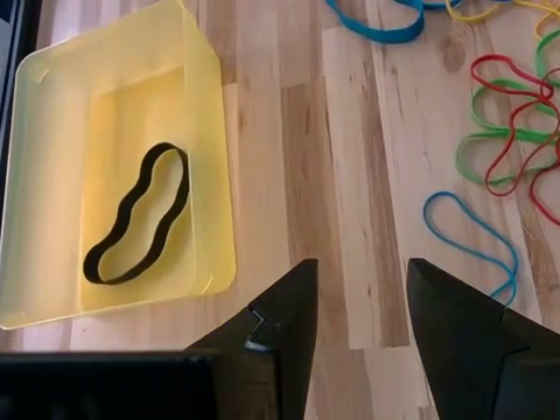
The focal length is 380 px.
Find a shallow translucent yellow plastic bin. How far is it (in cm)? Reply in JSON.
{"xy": [118, 89], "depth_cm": 40.2}
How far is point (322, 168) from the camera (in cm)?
32.0
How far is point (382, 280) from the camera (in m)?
0.286
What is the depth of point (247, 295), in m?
0.313
